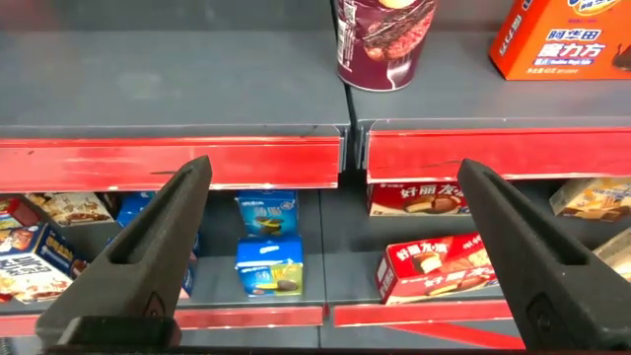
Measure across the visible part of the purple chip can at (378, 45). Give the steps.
Physical size ≈ 6.3 cm
Endpoints: (337, 45), (422, 45)
Size in the image = 422 − 337 = 85 px
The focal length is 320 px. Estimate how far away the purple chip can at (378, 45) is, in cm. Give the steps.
Depth = focal length × physical size / size in the image = 320 × 6.3 / 85 = 23.7 cm
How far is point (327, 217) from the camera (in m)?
0.66
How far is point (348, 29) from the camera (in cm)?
23.3
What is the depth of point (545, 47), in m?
0.25
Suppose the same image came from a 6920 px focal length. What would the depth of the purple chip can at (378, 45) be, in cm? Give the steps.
Depth = focal length × physical size / size in the image = 6920 × 6.3 / 85 = 512.9 cm
